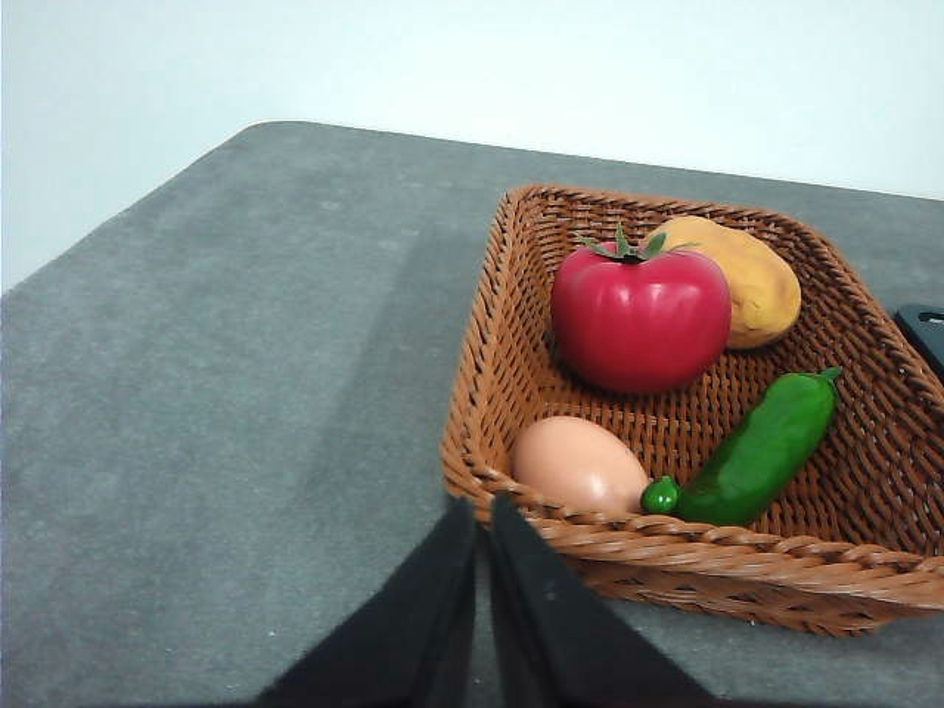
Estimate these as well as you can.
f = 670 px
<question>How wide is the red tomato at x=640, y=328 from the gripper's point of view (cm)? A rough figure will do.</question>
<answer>I'd estimate 8 centimeters.</answer>
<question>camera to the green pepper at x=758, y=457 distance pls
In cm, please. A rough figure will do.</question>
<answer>27 centimeters.</answer>
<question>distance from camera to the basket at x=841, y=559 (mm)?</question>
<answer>Looks like 197 millimeters.</answer>
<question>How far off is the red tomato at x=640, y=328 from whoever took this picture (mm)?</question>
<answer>I'd say 299 millimeters.</answer>
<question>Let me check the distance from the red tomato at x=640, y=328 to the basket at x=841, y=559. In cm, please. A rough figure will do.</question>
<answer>Straight line: 13 centimeters.</answer>
